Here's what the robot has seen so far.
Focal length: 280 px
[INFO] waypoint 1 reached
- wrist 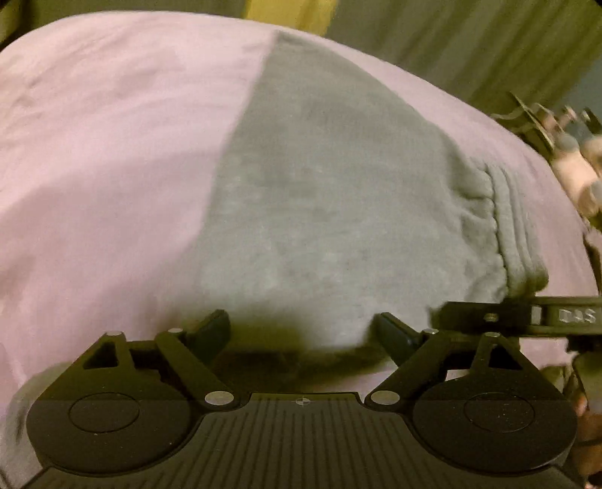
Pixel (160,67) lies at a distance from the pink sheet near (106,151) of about 5.4 in.
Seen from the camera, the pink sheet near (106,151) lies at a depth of 7.1 in.
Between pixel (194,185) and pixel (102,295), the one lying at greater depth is pixel (194,185).
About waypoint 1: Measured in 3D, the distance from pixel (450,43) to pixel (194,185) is 51.5 in.
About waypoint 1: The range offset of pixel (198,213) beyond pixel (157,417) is 5.2 in.
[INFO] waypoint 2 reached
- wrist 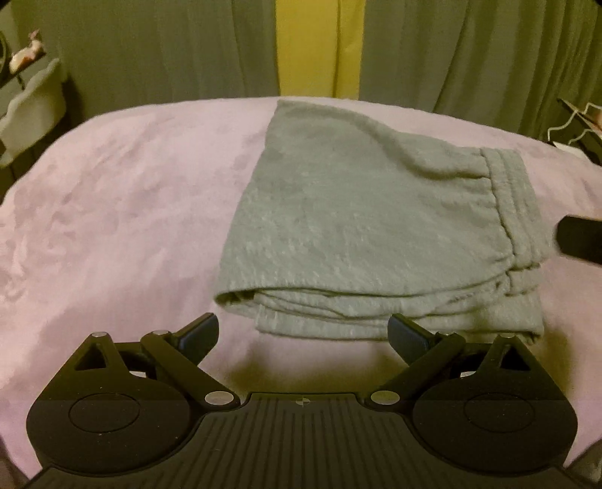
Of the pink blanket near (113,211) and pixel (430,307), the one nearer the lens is pixel (430,307).
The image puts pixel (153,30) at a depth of 32.0 in.
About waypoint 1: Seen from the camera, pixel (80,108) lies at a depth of 7.4 in.
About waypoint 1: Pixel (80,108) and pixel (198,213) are 7.4 in apart.
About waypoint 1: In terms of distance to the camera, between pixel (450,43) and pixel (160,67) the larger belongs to pixel (450,43).
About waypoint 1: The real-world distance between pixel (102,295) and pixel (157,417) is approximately 5.2 in.
